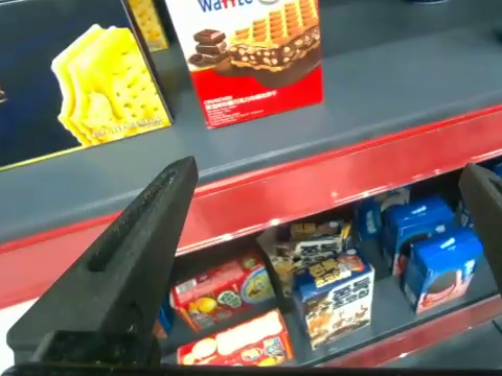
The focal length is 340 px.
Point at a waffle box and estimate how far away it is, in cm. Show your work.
Pixel: (333, 292)
Edge pixels: (300, 312), (374, 281)
Size in the image = sqrt((374 - 300)^2 + (312 - 281)^2) = 80 px
Real size: about 11.2 cm
Distance from the camera = focal length * real size / size in the image = 340 * 11.2 / 80 = 47.6 cm
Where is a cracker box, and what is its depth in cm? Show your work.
Pixel: (249, 40)
Edge pixels: (187, 64), (320, 55)
Size in the image = sqrt((320 - 187)^2 + (64 - 55)^2) = 133 px
Real size: about 9.7 cm
Distance from the camera = focal length * real size / size in the image = 340 * 9.7 / 133 = 24.8 cm
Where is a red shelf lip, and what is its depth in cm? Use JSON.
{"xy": [278, 193], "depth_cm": 24.4}
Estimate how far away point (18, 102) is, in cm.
23.9
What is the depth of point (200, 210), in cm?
23.3
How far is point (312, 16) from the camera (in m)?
0.239
